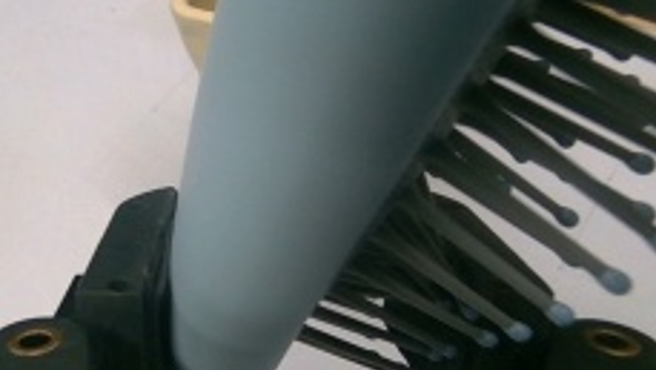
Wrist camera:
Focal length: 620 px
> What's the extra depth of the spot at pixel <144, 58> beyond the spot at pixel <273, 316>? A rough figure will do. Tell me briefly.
Roughly 34 cm.
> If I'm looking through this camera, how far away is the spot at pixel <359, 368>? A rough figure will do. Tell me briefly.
Estimated at 25 cm.
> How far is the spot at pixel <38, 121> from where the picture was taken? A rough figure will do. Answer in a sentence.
It's about 39 cm away.
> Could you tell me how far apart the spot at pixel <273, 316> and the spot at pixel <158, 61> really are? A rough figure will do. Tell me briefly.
Best guess: 36 cm.
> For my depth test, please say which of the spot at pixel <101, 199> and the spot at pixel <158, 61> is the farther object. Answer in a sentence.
It's the spot at pixel <158, 61>.
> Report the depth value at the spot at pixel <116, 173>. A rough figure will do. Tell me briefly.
34 cm.
